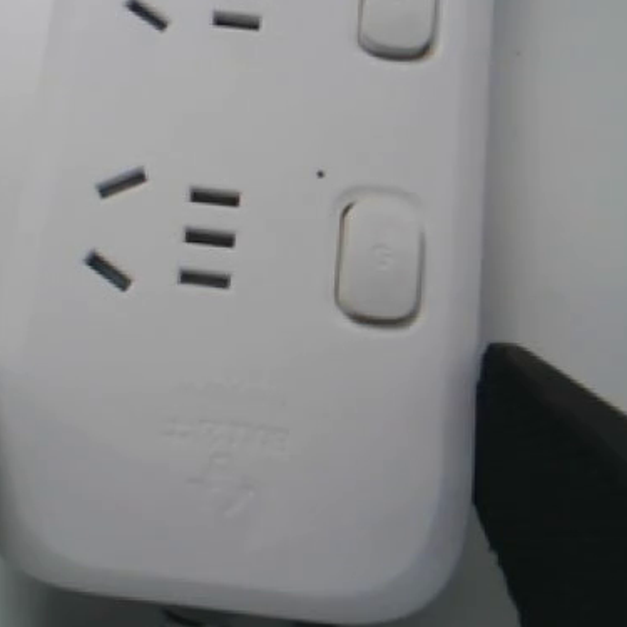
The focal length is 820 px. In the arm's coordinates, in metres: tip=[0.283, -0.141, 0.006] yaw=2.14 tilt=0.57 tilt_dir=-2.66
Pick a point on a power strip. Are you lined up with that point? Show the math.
Power strip: at (223, 410)
Spot straight below the gripper: (231, 441)
Error right in the picture: about -0.002 m
Error up in the picture: about 0.005 m
Picture right, in the arm's axes = (cos(yaw), sin(yaw)) = (cos(2.14), sin(2.14)) = (-0.539, 0.842)
Picture up, in the arm's axes = (-sin(yaw), cos(yaw)) = (-0.842, -0.539)
Move = error right * picture right + error up * picture up = -0.002 * (-0.539, 0.842) + 0.005 * (-0.842, -0.539) = (-0.003, -0.004) m
New position = tip + move = (0.283, -0.141) + (-0.003, -0.004) = (0.280, -0.145) m
Length of the move = sqrt((-0.003)^2 + (-0.004)^2) = 0.005 m
Lined up (within 0.02 m)? 0.005 < 0.02, so yes
